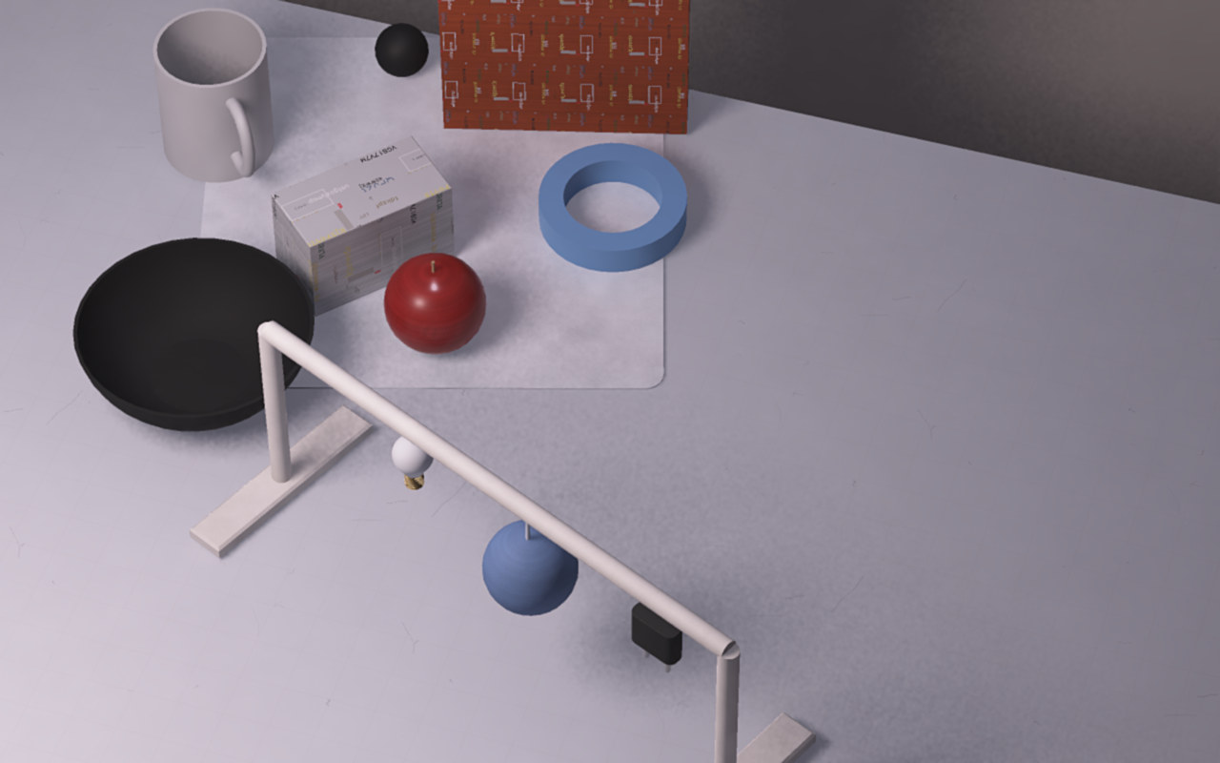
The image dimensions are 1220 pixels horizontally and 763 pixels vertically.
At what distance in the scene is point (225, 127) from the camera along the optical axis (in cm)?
340.7

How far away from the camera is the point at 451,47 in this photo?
3.420 meters

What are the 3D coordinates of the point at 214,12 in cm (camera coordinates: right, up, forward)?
(-30.4, 28.4, 342.9)

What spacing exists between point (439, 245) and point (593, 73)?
187 mm

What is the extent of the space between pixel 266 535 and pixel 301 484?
0.158 ft

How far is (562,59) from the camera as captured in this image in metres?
3.426

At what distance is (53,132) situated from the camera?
3.490 meters

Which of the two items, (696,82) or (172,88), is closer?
(172,88)

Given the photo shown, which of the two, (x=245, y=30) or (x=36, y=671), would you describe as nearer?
(x=36, y=671)

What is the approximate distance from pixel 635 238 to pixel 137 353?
0.386m

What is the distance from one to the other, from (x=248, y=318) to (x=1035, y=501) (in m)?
0.605

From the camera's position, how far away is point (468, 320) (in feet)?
10.814

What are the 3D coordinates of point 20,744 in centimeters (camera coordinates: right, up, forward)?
(-41.1, -25.3, 310.0)

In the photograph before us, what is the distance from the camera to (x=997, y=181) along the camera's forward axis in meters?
3.452

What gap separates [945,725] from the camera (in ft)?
10.200

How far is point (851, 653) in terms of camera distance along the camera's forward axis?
3150 millimetres
